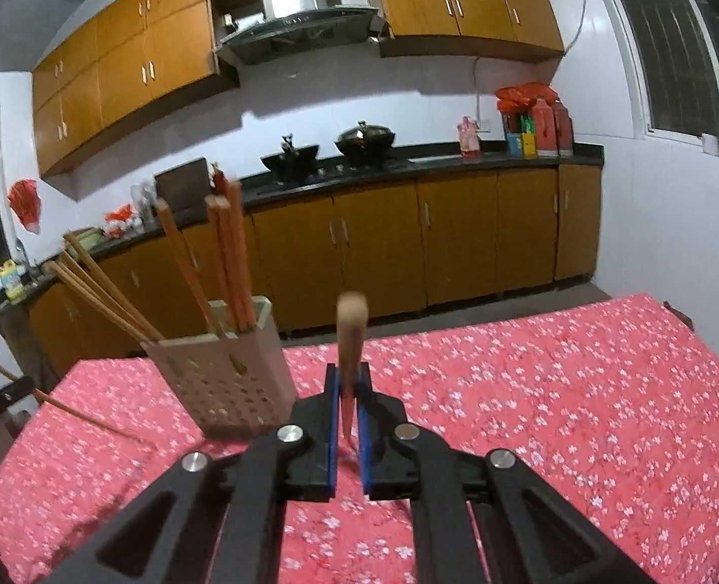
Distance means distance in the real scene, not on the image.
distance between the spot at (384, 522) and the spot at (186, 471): 0.22 meters.
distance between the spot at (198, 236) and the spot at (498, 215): 1.48 meters.
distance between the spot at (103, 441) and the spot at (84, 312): 1.55 meters.
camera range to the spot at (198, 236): 1.34 meters.
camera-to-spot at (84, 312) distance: 1.25 meters.
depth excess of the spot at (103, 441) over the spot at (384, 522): 0.08 meters.
